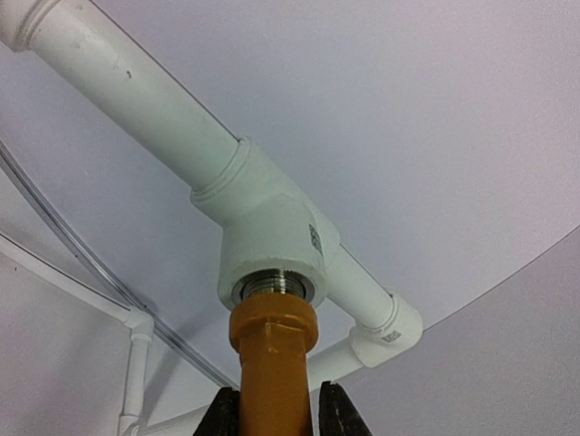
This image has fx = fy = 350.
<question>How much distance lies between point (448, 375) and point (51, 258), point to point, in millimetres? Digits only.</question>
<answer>606</answer>
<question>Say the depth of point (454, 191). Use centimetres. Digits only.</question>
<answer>43.5</answer>
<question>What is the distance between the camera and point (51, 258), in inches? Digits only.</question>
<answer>16.9</answer>
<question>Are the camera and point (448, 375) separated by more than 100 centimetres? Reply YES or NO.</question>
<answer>NO</answer>
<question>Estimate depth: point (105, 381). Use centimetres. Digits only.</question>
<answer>38.9</answer>
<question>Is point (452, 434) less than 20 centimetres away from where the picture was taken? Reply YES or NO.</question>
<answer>NO</answer>
